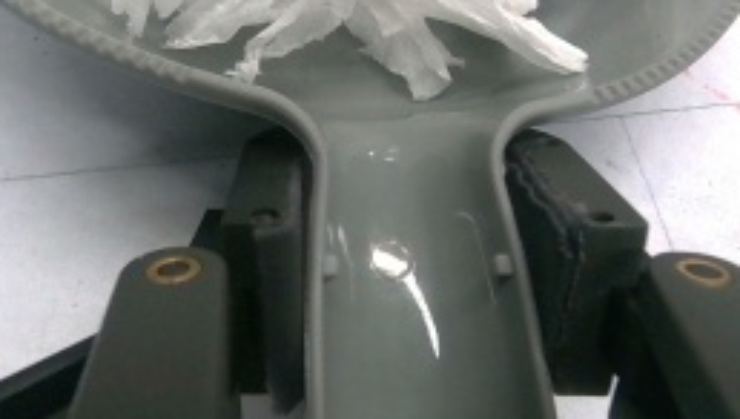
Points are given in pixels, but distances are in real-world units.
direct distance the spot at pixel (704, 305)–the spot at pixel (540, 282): 2.2 centimetres
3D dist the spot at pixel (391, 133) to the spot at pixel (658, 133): 6.7 centimetres
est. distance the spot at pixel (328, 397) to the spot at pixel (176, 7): 7.6 centimetres
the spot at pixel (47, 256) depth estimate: 10.2 centimetres
